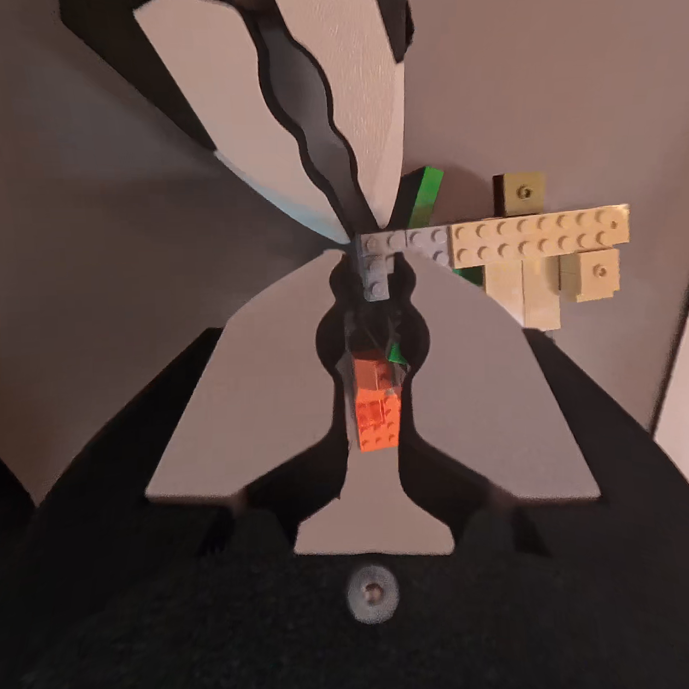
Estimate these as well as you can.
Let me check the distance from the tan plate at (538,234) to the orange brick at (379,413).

14.4 cm

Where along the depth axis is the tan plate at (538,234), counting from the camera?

15.3 cm

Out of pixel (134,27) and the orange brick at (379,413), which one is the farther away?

the orange brick at (379,413)

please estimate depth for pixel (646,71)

23.4 cm

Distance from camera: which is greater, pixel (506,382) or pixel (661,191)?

pixel (661,191)

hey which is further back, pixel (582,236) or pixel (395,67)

pixel (582,236)

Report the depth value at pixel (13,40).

19.6 cm

